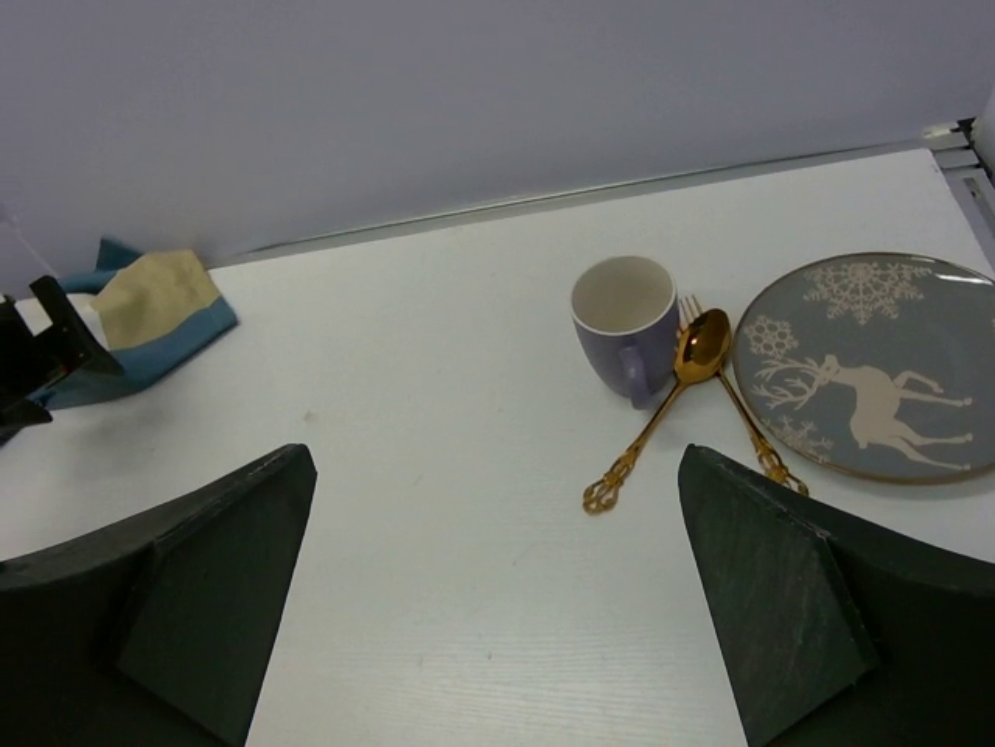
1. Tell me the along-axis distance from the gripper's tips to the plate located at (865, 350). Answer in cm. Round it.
24 centimeters
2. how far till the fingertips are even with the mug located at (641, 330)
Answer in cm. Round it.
22 centimeters
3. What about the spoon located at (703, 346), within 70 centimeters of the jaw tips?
Yes
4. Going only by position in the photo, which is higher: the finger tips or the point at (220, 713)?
The finger tips
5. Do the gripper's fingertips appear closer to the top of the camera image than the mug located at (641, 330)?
No
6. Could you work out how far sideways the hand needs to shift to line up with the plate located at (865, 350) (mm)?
Right 289 millimeters
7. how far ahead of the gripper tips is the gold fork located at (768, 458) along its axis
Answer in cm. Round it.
17 centimeters
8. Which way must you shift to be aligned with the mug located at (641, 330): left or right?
Right
